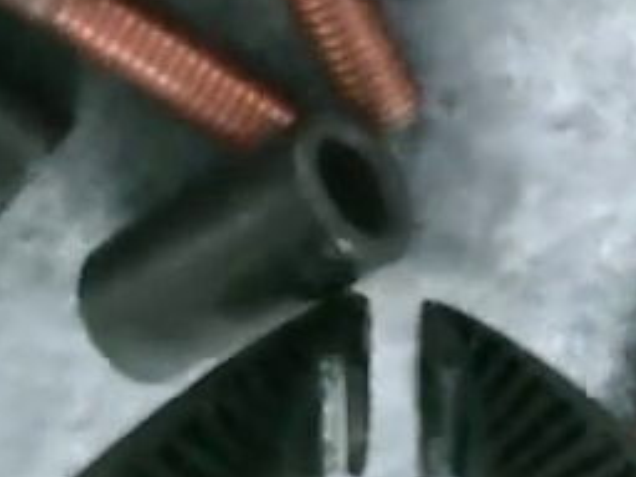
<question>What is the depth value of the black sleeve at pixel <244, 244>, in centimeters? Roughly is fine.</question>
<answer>11 cm</answer>
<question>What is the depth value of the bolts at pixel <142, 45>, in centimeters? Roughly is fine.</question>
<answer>12 cm</answer>
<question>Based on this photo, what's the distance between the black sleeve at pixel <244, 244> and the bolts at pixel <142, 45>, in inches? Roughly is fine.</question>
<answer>1 in</answer>
